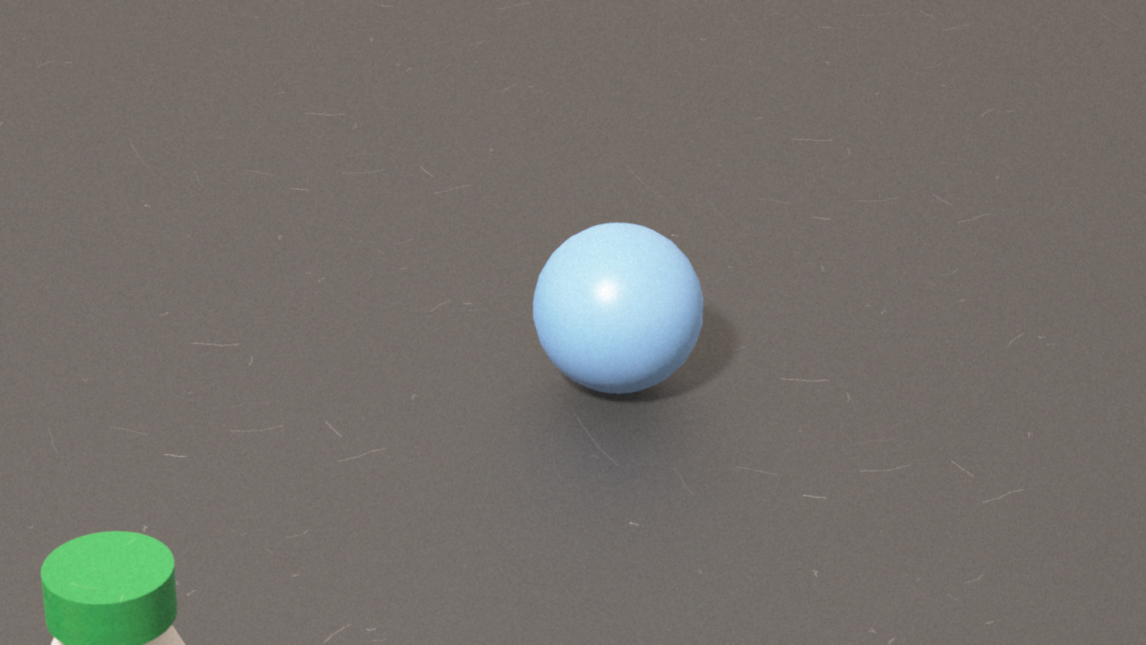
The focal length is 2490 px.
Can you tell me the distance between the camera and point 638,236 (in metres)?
0.958

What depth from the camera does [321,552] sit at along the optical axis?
2.887ft

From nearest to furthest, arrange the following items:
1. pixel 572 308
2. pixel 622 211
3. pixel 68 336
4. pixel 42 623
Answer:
pixel 42 623 < pixel 572 308 < pixel 68 336 < pixel 622 211

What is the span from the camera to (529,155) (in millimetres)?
1185

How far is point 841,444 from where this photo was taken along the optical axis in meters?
0.951

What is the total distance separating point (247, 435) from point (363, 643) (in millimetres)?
146

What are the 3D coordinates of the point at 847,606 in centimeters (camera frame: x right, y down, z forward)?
(9.4, 9.7, 85.5)

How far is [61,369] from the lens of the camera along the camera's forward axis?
3.261 ft

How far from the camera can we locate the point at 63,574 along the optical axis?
0.566 m

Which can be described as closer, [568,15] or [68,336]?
[68,336]

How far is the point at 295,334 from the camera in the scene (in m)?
1.023

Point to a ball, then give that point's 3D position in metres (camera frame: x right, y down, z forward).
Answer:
(618, 308), at (0.017, -0.005, 0.942)

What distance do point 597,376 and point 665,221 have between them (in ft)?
0.596

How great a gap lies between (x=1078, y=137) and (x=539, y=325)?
371 mm

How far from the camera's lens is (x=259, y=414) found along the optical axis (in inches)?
37.98

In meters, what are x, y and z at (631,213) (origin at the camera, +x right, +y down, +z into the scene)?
(0.027, -0.050, 1.130)

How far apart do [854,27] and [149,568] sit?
33.01 inches

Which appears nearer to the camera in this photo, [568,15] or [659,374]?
[659,374]
